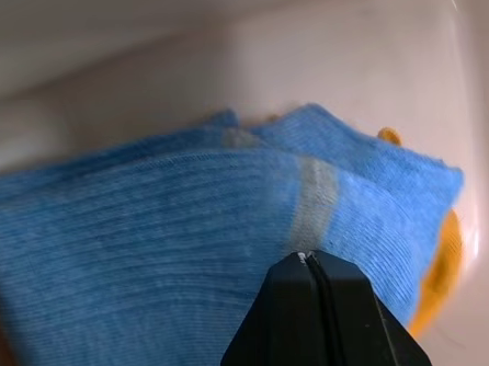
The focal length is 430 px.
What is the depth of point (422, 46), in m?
0.183
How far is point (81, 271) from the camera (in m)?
0.098
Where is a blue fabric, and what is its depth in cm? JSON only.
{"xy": [125, 255], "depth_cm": 9.9}
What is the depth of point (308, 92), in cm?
15.7
